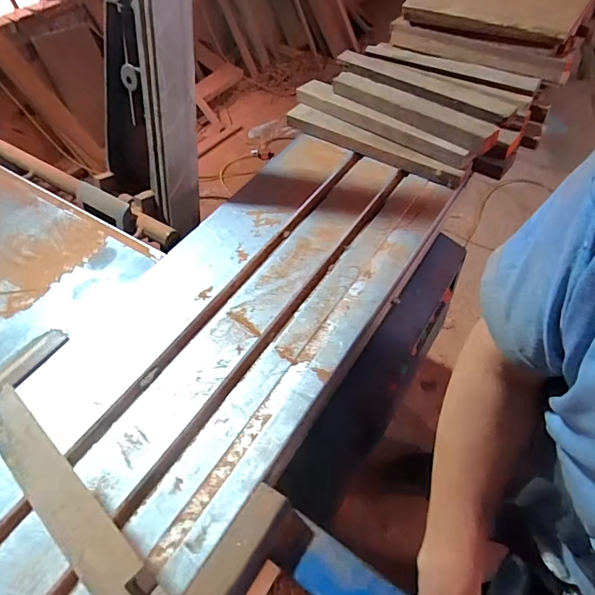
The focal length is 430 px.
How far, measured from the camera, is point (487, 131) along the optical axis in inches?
29.15

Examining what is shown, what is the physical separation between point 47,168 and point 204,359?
2.240ft

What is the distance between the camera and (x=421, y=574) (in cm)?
42.8

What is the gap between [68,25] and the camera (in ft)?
7.051

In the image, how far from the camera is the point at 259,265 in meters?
0.730

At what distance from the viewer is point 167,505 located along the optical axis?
1.720 ft

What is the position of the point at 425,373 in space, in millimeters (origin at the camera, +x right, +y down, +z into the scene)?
(440, 260, 1474)

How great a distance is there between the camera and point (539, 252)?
307 mm

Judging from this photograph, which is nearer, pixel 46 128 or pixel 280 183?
pixel 280 183

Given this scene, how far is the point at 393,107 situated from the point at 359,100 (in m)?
0.082

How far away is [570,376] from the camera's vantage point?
0.967ft

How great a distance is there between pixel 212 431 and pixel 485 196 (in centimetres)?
170.5

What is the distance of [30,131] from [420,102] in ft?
7.089

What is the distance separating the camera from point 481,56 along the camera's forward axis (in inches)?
35.83

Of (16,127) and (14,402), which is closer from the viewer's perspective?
(14,402)

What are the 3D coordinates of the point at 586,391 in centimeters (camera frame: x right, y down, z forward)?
(18.4, 6.0, 26.9)

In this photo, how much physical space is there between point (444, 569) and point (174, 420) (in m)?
0.358

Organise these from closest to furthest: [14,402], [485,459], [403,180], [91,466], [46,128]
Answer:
[485,459], [14,402], [91,466], [403,180], [46,128]

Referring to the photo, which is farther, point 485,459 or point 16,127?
point 16,127

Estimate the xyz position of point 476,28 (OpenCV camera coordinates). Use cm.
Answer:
(40.4, -60.8, 91.8)

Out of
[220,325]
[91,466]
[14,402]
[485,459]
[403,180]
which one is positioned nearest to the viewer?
[485,459]

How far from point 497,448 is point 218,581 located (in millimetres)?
322

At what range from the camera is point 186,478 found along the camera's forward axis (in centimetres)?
54.1
